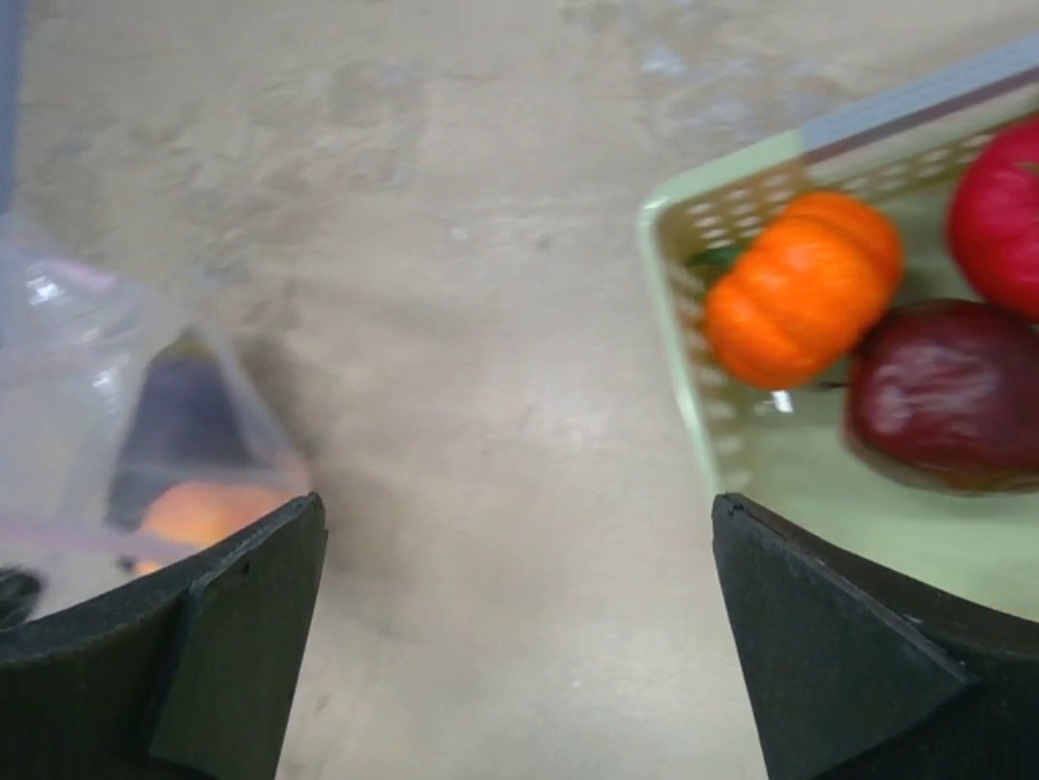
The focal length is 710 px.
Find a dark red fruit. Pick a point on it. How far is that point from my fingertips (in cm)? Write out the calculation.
Where the fingertips would meet: at (518, 525), depth ≈ 14.8 cm
Dark red fruit: at (971, 405), depth ≈ 23.9 cm
Ahead = object depth − fingertip depth = 23.9 − 14.8 = 9.1 cm
Right of the fingertips ≈ 15.4 cm
Down from the fingertips ≈ -2.4 cm
Total distance = √(ahead² + right² + down²) = √(9.1² + 15.4² + (-2.4)²) = 18.0 cm
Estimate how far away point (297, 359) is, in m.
0.442
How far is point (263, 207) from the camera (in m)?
0.458
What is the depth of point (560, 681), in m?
0.367
